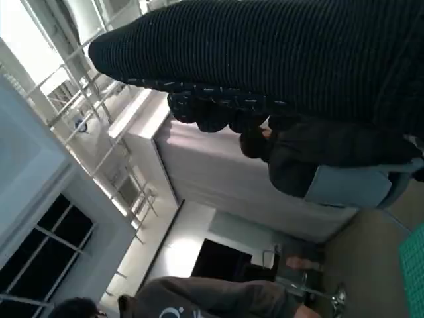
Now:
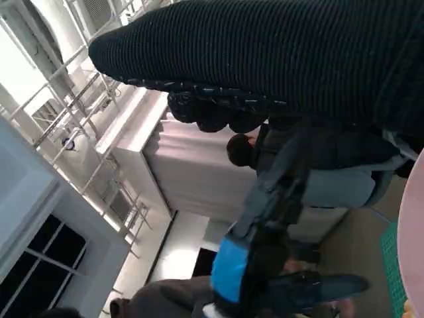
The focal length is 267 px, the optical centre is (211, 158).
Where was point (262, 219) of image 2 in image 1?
moved
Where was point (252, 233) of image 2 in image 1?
moved
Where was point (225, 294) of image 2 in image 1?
moved
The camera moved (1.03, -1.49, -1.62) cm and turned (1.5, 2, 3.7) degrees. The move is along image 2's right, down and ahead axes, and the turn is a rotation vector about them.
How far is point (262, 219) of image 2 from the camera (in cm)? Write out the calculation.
In image 1: it moved, so can't triangulate
Estimated depth ≈ 21.8 cm
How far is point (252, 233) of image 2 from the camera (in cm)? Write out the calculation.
In image 1: it moved, so can't triangulate
Estimated depth ≈ 21.5 cm
